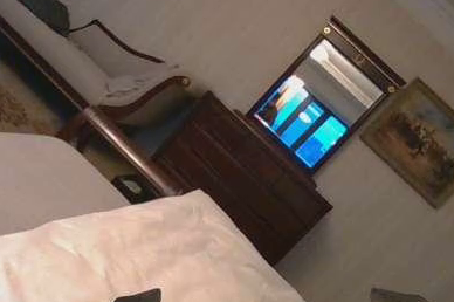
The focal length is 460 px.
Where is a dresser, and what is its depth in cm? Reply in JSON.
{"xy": [220, 156], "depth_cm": 313.1}
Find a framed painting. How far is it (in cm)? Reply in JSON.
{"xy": [418, 134], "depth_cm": 342.6}
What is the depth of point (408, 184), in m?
3.468
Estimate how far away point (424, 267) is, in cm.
350.0
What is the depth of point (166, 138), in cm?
351.2
